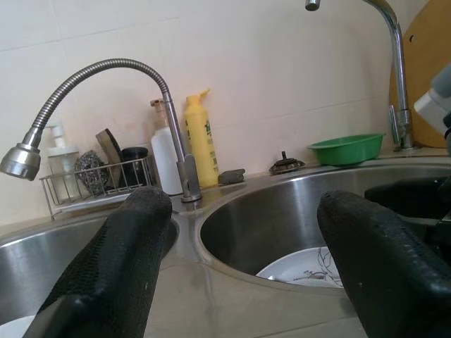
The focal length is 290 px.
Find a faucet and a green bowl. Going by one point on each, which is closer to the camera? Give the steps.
Faucet: pixel (21, 162), depth ≈ 34.9 cm
Green bowl: pixel (359, 148), depth ≈ 53.4 cm
Depths: 34.9 < 53.4
Answer: faucet
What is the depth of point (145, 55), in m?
0.60
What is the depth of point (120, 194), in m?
0.54
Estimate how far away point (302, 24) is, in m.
0.62
